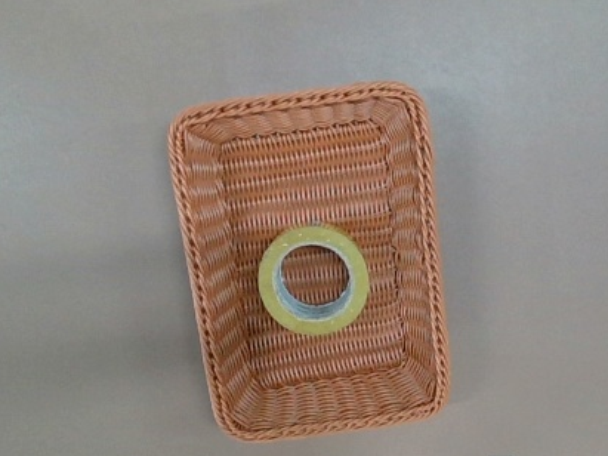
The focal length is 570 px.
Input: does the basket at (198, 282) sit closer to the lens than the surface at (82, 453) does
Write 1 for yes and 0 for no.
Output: 1
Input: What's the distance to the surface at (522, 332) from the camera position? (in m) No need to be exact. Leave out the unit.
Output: 0.61
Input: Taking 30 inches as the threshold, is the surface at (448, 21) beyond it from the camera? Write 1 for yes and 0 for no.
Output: 0
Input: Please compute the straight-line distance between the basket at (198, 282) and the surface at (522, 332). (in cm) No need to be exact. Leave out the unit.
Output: 35
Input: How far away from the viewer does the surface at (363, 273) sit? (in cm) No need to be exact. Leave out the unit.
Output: 56
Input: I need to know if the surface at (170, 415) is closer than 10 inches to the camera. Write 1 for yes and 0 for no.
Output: 0
